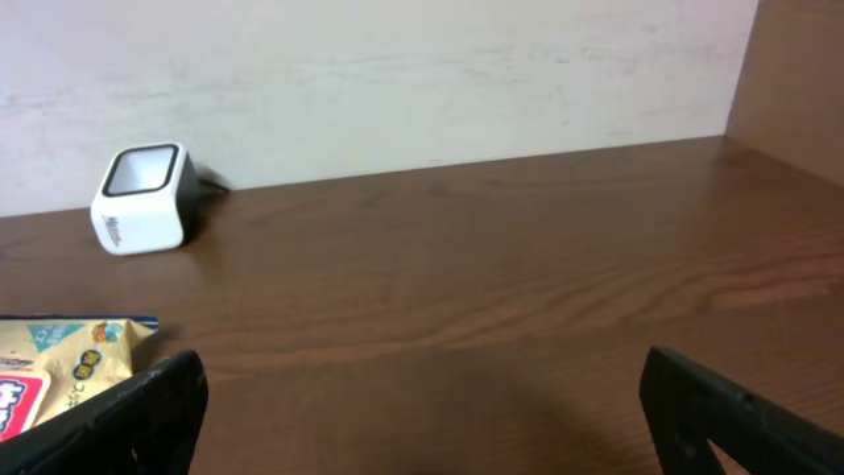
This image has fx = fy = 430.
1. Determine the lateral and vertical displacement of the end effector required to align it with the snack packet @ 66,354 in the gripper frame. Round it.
9 in left / 5 in down
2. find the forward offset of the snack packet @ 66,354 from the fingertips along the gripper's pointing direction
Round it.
6 in
